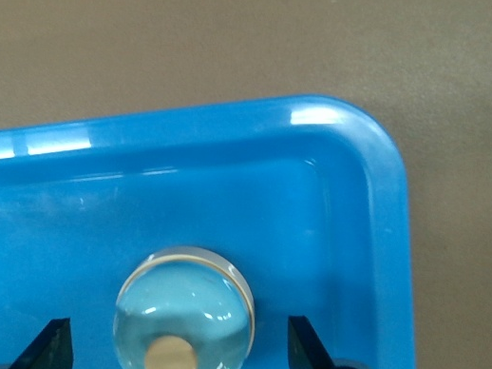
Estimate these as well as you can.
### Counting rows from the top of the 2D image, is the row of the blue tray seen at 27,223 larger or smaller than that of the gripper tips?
The row number is smaller for the blue tray seen at 27,223.

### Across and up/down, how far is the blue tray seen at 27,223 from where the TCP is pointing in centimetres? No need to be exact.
That's 8 centimeters to the left and 4 centimeters up.

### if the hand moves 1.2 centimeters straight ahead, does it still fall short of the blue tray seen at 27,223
yes

